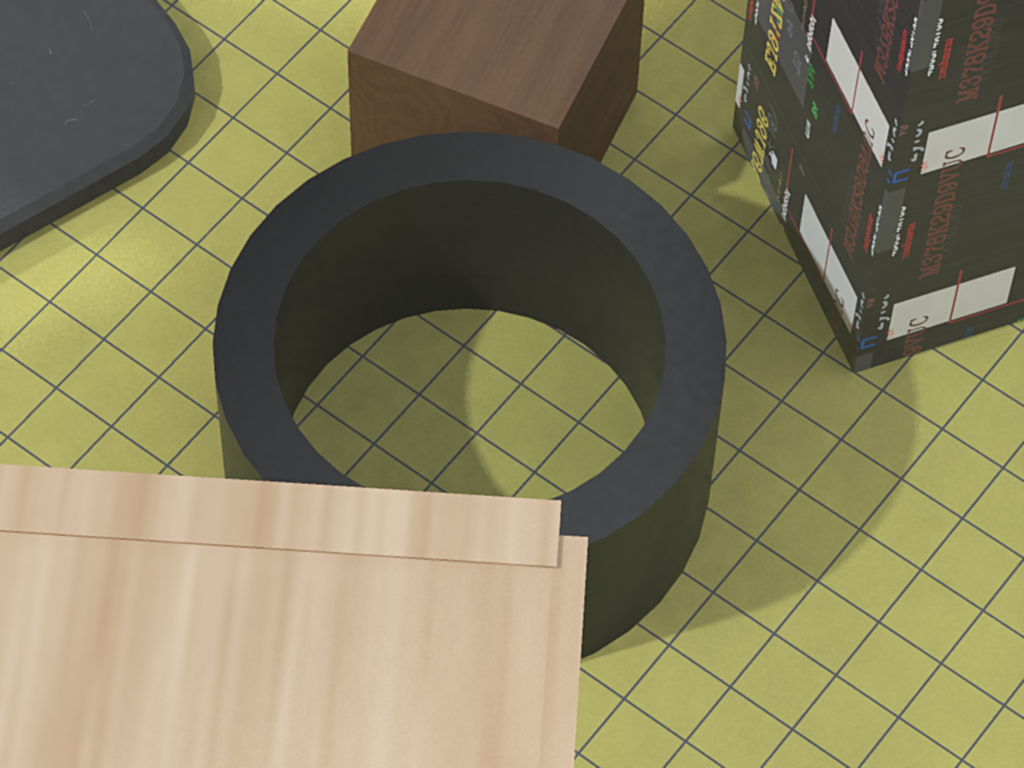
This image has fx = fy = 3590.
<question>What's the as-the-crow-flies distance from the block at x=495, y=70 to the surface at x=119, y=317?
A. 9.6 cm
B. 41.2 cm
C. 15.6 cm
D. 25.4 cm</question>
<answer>A</answer>
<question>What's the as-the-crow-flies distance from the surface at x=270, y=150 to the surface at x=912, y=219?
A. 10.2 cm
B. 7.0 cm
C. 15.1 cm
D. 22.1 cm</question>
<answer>C</answer>
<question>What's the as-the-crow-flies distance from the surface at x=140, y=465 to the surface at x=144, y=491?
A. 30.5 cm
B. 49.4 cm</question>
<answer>A</answer>
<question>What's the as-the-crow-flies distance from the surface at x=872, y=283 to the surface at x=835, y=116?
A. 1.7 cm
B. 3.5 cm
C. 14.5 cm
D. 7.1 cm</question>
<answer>B</answer>
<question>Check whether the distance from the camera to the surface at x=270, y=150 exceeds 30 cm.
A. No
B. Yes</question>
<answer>B</answer>
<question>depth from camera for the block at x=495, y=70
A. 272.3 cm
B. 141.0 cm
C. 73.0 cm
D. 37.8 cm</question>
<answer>C</answer>
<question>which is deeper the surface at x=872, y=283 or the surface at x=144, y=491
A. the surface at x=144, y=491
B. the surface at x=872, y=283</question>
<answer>B</answer>
